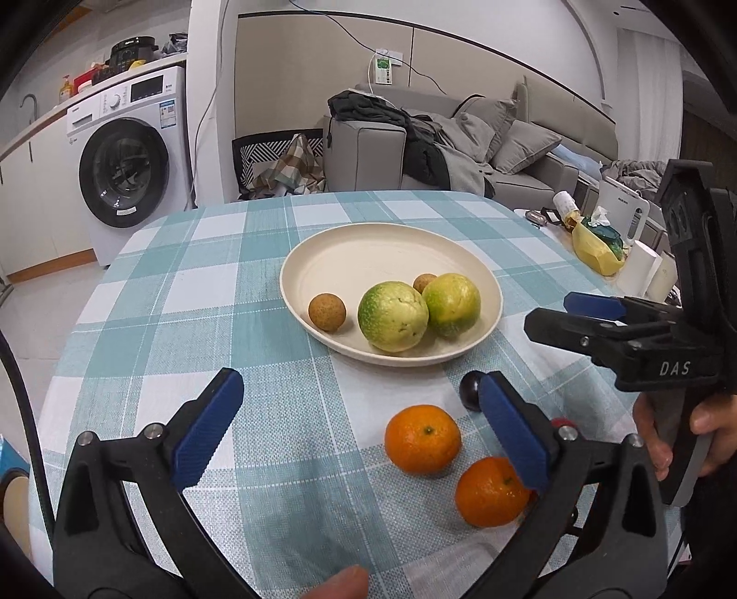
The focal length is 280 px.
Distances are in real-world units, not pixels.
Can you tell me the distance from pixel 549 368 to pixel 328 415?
227mm

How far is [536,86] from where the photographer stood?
1675mm

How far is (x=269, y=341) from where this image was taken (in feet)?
0.835

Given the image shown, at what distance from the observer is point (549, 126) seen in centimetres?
191.1

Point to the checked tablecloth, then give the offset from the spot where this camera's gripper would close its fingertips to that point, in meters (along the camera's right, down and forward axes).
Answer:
[184,322], offset (-0.190, 0.002, 0.129)

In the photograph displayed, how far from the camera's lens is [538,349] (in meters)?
0.262

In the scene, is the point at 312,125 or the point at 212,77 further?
the point at 312,125

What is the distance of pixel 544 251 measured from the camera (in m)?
0.456

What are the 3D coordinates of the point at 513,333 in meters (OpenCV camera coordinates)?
(0.170, 0.050, 0.280)

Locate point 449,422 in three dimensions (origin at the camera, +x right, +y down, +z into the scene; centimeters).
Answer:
(5.6, 8.6, 15.9)

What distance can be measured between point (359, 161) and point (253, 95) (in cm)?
101.5

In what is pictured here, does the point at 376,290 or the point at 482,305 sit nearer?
the point at 376,290

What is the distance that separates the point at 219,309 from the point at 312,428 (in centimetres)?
17.1

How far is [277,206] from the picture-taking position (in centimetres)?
51.7

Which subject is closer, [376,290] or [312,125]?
[376,290]

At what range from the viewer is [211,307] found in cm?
28.3

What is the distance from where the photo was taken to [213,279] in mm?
324

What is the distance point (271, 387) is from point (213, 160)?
134.4cm
